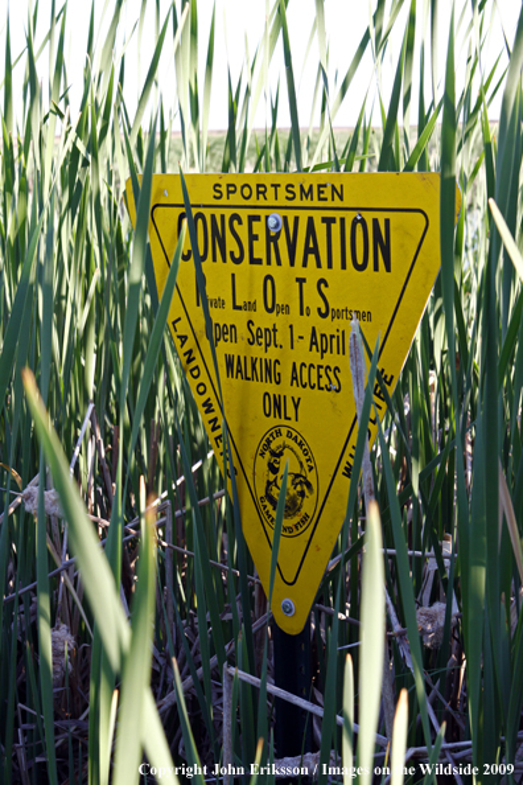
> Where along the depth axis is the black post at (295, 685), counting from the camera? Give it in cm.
approximately 97.7 centimetres
